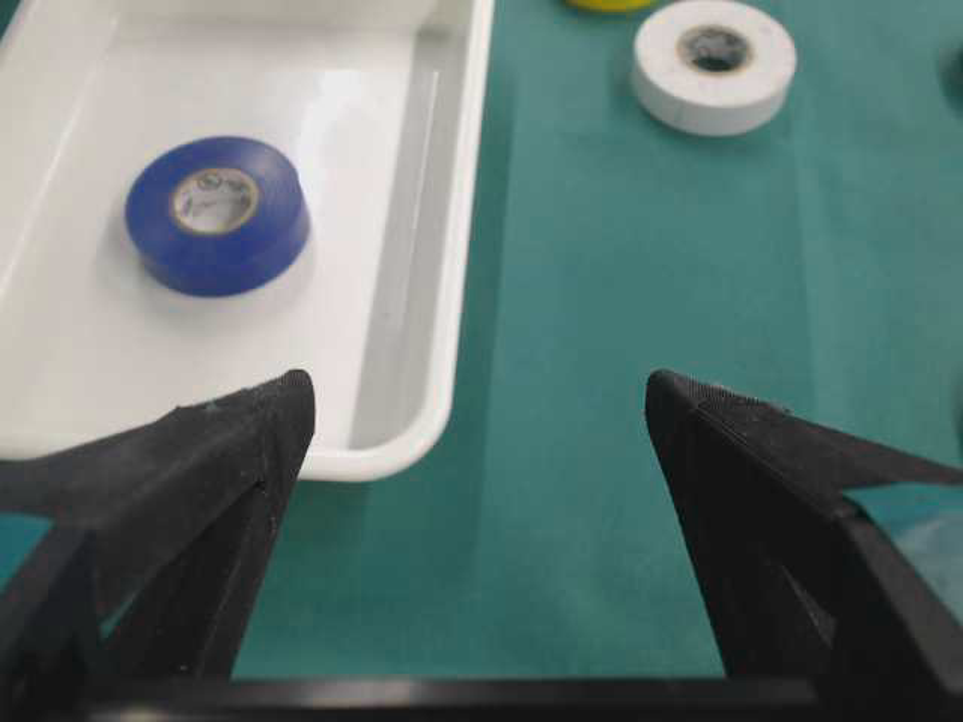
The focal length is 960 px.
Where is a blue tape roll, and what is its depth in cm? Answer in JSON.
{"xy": [218, 224], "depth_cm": 41.4}
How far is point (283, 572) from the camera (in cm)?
34.3
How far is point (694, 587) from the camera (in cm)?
33.7
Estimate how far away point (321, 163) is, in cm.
44.6
